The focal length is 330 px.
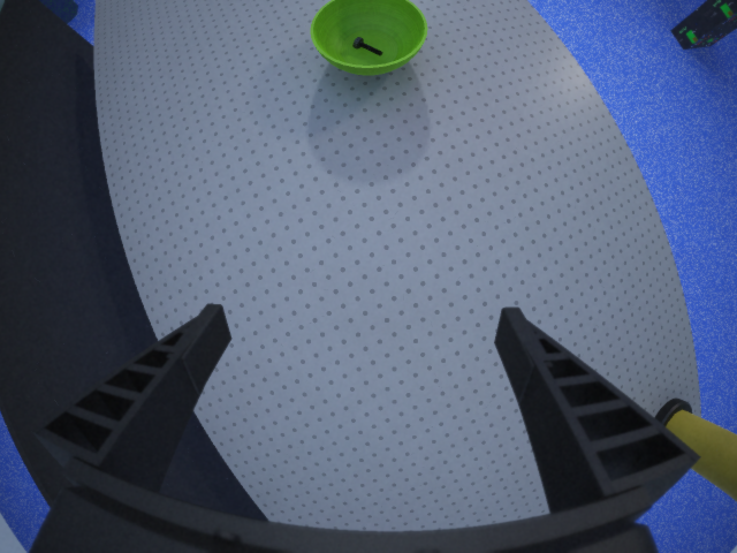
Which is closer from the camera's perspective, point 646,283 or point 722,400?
point 646,283

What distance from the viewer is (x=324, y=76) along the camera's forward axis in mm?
317

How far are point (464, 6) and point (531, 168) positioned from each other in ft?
0.784

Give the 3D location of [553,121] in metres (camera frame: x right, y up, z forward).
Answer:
(0.211, 0.179, 0.311)

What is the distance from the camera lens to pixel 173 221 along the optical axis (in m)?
0.321

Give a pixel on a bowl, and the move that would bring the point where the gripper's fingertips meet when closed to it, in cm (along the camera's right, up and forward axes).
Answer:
[375,29], offset (0.9, 30.5, 19.1)

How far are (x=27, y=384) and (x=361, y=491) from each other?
40.6 centimetres

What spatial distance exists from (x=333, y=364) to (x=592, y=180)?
1.157 ft

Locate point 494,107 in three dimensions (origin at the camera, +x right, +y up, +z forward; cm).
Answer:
(13.7, 18.6, 31.2)

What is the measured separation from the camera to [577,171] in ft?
1.017

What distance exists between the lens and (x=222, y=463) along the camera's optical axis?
0.495 m

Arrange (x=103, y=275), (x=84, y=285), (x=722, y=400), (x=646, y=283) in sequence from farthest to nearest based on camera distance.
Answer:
1. (x=722, y=400)
2. (x=103, y=275)
3. (x=84, y=285)
4. (x=646, y=283)

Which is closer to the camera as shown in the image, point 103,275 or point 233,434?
point 233,434

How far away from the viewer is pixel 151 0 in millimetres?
325

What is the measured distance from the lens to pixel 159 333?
321mm

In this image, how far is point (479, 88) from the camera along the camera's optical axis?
1.027ft

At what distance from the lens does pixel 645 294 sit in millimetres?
307

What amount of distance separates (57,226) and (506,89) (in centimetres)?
65.2
